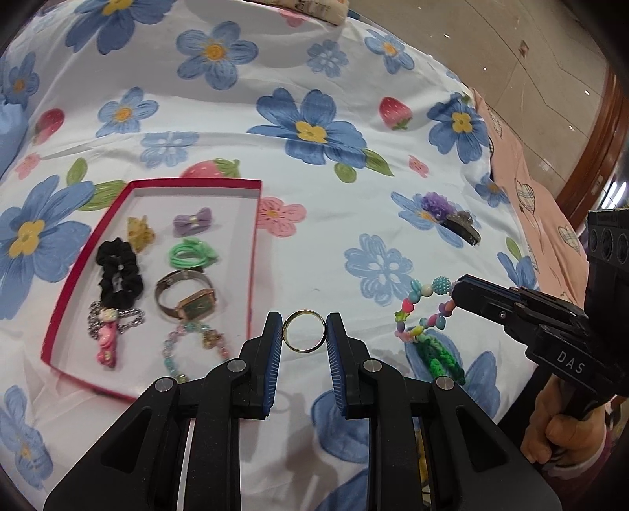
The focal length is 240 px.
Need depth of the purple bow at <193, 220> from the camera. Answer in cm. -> 26.5 centimetres
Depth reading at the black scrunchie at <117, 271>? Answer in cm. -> 20.4 centimetres
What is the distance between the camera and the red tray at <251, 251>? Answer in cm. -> 27.3 centimetres
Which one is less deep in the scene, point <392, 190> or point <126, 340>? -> point <126, 340>
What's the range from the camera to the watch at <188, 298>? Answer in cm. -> 19.2 centimetres
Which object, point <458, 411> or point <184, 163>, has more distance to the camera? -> point <184, 163>
